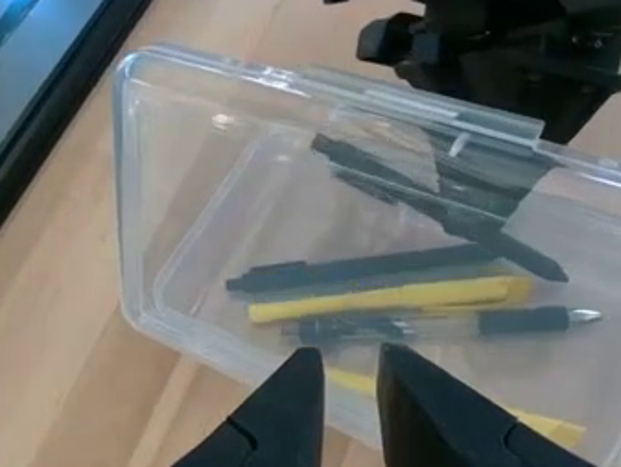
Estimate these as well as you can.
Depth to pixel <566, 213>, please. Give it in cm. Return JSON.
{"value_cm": 15.5}
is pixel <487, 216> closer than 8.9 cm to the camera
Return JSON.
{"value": false}
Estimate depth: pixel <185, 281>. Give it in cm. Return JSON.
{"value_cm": 22.3}
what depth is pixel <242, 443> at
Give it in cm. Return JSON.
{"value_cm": 6.8}
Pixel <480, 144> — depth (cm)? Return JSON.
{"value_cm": 15.5}
